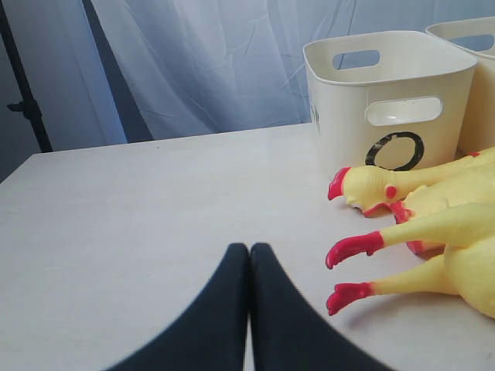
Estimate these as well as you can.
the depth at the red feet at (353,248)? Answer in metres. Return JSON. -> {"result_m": 0.288}
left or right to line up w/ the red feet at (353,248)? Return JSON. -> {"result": "right"}
